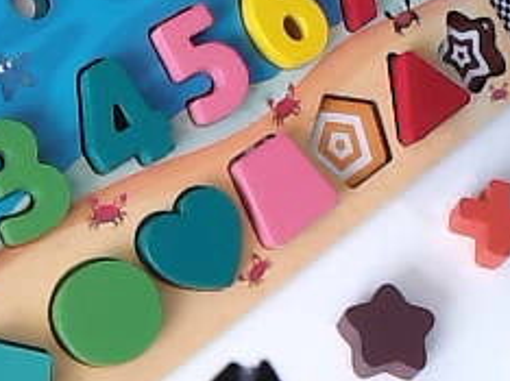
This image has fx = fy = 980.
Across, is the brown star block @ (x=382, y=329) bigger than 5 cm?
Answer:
no
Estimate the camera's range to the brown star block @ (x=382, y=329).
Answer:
Estimated at 34.8 cm.
